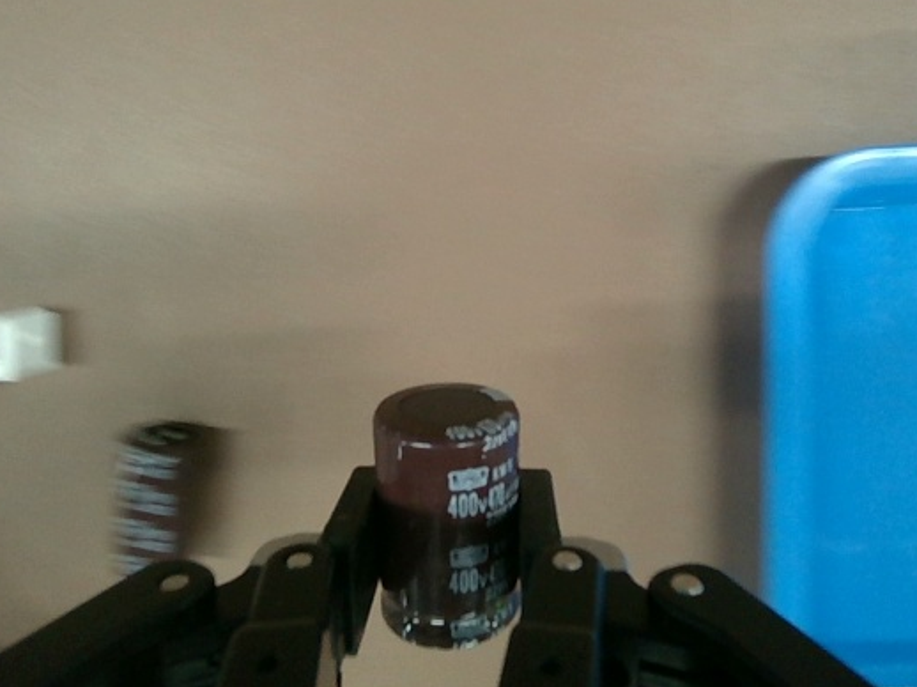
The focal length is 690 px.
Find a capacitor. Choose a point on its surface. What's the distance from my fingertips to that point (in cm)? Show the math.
Where the fingertips would meet: pixel (449, 530), depth ≈ 16.4 cm
Capacitor: pixel (446, 512), depth ≈ 13.0 cm
Forward = object depth - fingertip depth = 13.0 - 16.4 = -3.4 cm
Right of the fingertips ≈ 0.2 cm
Down from the fingertips ≈ -1.7 cm
Straight-line distance = √(forward² + right² + down²) = √((-3.4)² + 0.2² + (-1.7)²) = 3.8 cm
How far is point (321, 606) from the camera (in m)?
0.103
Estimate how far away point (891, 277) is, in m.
0.274
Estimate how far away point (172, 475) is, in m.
0.276
